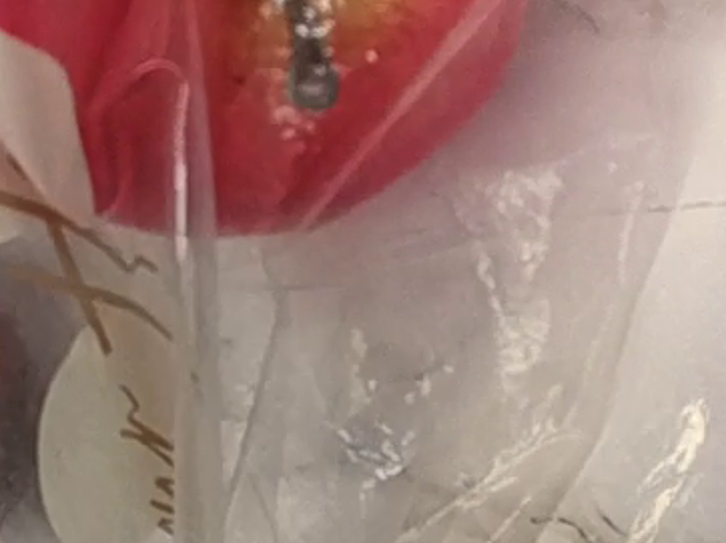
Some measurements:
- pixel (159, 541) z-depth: 4.8 inches
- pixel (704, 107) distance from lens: 3.3 inches
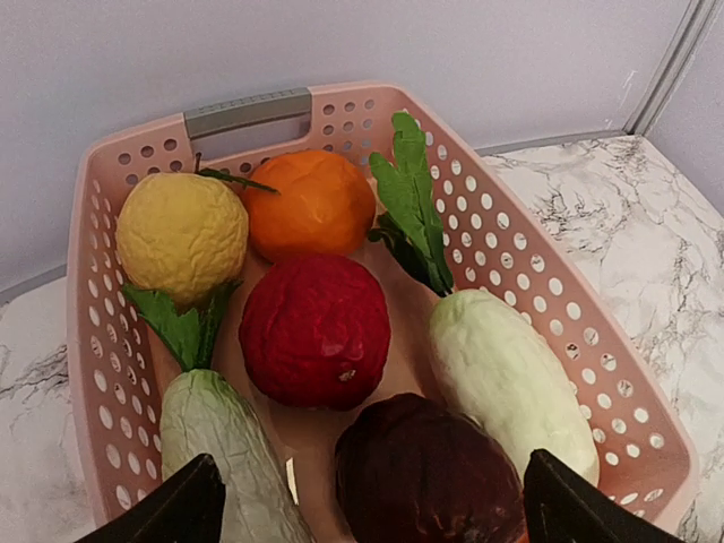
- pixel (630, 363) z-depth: 5.4 inches
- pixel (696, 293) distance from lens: 11.2 inches
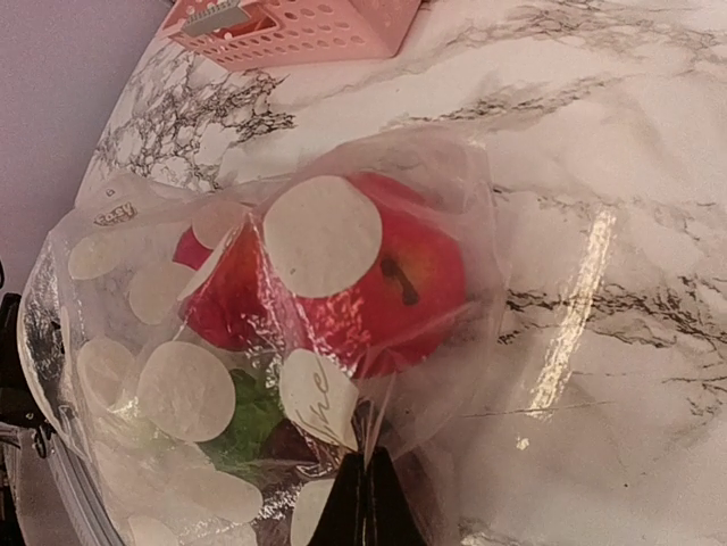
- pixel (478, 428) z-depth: 5.7 inches
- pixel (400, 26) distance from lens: 8.2 inches
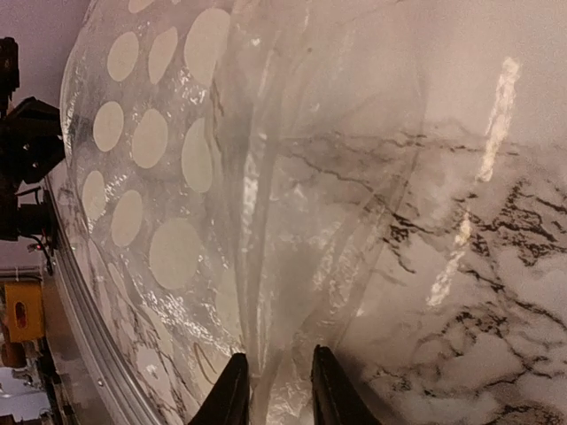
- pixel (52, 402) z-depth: 90.8 inches
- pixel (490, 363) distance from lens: 2.4 inches
